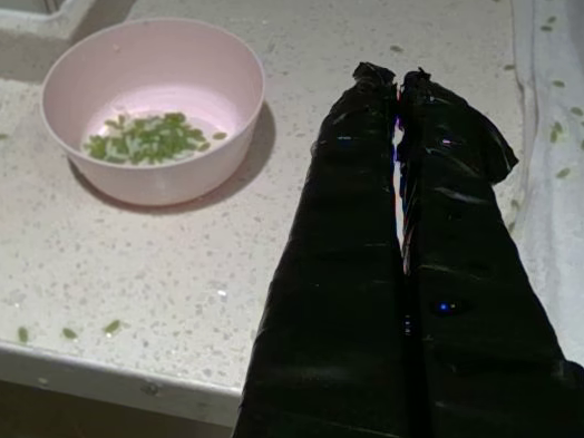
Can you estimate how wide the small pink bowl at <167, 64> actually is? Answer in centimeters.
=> 11.9 centimeters
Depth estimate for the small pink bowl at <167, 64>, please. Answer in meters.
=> 0.442 meters
